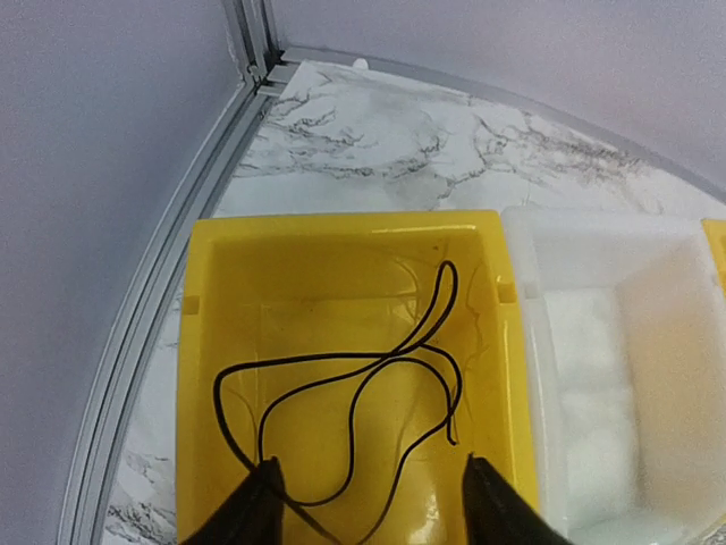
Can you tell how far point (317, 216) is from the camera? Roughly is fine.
It's 14 cm away.

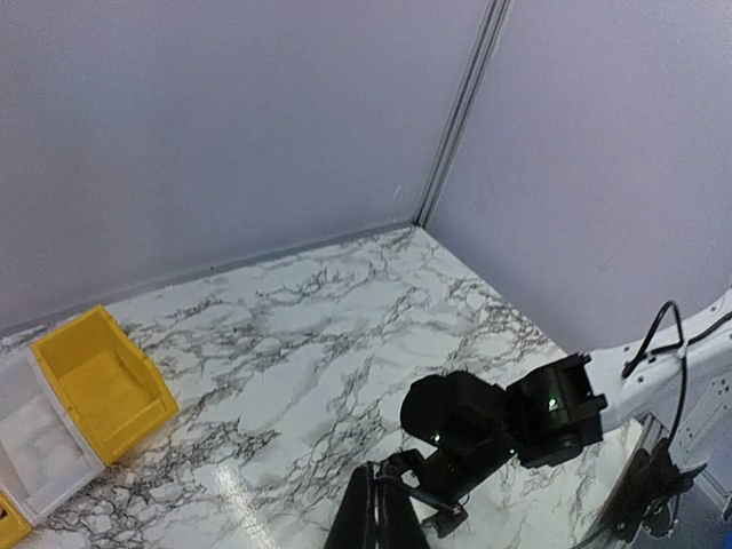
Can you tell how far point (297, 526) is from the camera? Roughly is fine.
It's 37 cm away.

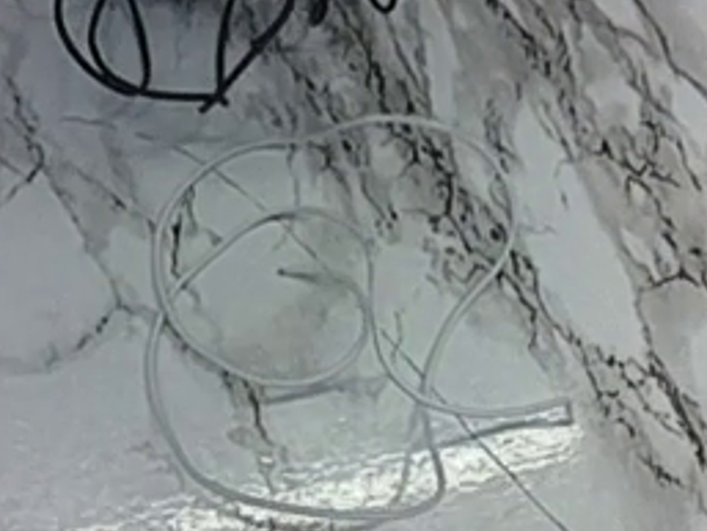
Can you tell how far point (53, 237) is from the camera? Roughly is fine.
It's 22 cm away.

